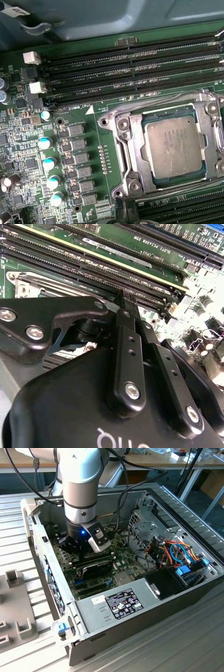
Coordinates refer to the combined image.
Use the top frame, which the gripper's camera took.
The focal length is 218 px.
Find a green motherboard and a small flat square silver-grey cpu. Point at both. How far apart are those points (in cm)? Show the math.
Green motherboard: pixel (22, 164), depth ≈ 16.1 cm
Small flat square silver-grey cpu: pixel (175, 146), depth ≈ 16.3 cm
Offset in the image plane ≈ 11.5 cm
Depth offset = 16.3 - 16.1 = 0.2 cm
Total distance = √(offset in the image plane² + depth offset²) = √(11.5² + 0.2²) = 11.5 cm
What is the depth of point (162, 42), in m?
0.167
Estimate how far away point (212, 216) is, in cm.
17.1
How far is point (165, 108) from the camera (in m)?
0.167
